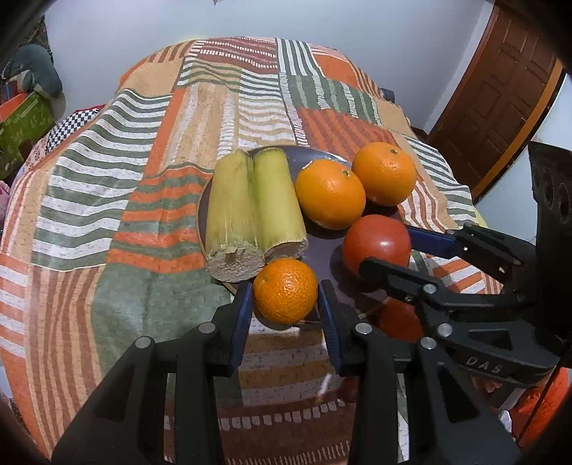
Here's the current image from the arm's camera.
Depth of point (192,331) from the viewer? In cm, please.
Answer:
About 7.2 centimetres.
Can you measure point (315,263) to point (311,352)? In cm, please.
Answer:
Estimated: 7.1 centimetres.
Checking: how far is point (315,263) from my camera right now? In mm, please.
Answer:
The camera is 174 millimetres from point (315,263).
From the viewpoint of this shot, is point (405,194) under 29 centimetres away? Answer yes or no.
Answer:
yes
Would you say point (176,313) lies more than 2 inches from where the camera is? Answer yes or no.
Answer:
yes
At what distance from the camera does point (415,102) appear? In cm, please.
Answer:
The camera is 145.9 centimetres from point (415,102).
